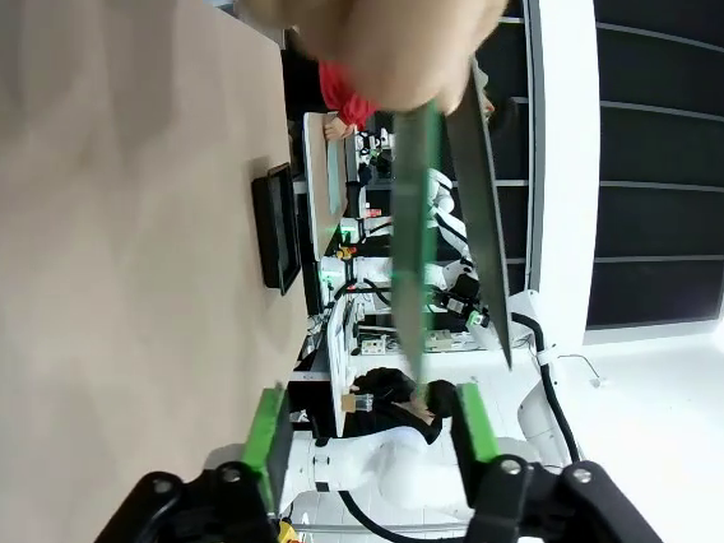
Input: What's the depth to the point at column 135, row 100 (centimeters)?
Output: 32 centimetres
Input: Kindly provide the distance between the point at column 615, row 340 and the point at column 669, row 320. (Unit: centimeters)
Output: 92 centimetres
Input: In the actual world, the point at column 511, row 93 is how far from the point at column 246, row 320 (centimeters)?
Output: 449 centimetres
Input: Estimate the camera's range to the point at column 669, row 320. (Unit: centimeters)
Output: 502 centimetres
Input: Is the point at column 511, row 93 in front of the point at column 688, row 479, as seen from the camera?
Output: no
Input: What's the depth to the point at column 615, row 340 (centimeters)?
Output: 500 centimetres
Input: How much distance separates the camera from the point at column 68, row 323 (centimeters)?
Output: 24 centimetres
